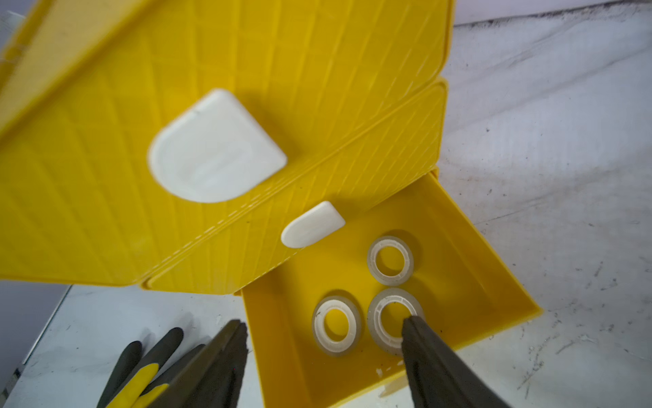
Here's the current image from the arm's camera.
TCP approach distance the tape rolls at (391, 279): 93 mm
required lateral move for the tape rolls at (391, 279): Right
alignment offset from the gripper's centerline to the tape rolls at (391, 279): 61 mm right and 65 mm down
